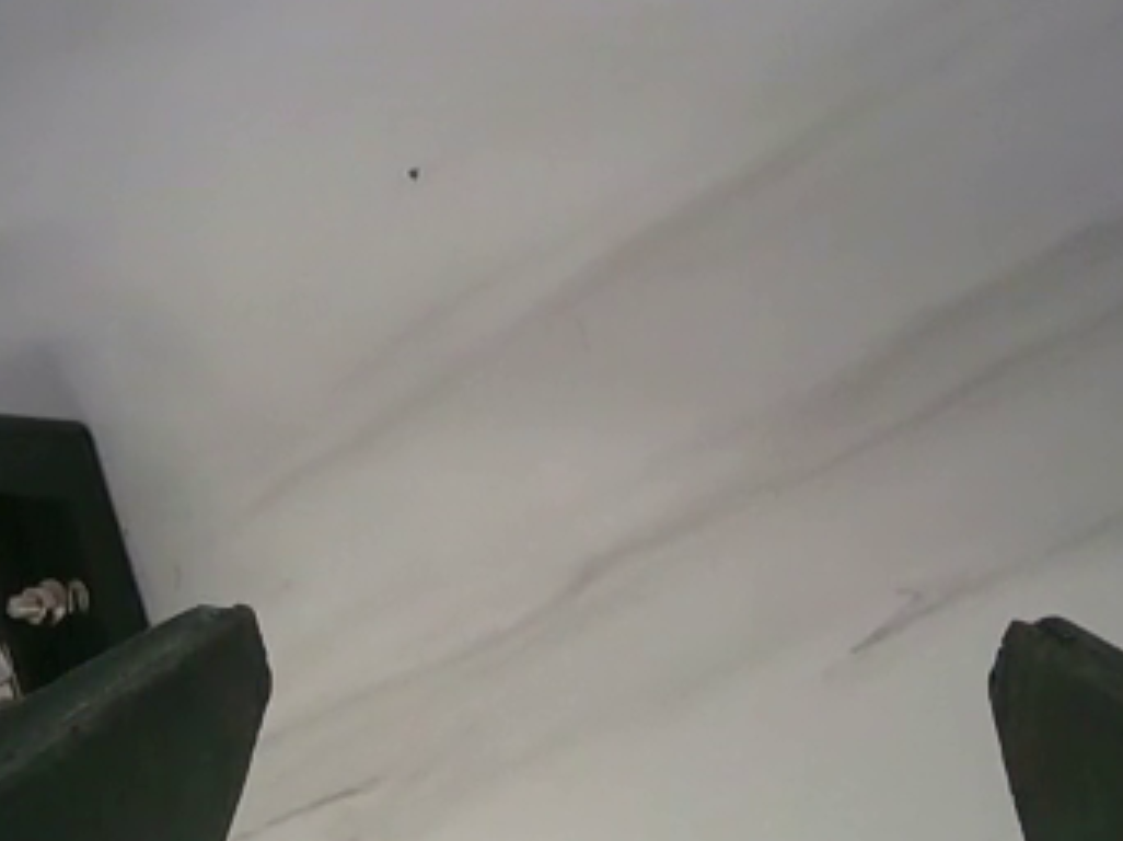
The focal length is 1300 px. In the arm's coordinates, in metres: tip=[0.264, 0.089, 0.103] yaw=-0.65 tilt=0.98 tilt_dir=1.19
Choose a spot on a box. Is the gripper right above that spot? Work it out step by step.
Box: pixel (4, 527)
Where the gripper would land: (807, 607)
Offset right in the picture ≈ -0.168 m
Offset up in the picture ≈ 0.014 m
Picture right, in the arm's axes = (cos(yaw), sin(yaw)) = (cos(-0.65), sin(-0.65)) = (0.796, -0.605)
Picture up, in the arm's axes = (-sin(yaw), cos(yaw)) = (0.605, 0.796)
Move = offset right × picture right + offset up × picture up = -0.168 × (0.796, -0.605) + 0.014 × (0.605, 0.796) = (-0.125, 0.113) m
Goal = tip + move = (0.264, 0.089) + (-0.125, 0.113) = (0.139, 0.202) m
Length of the move = √((-0.125)² + 0.113²) = 0.169 m
Lined up (within 0.02 m)? 0.169 ≥ 0.02, so no
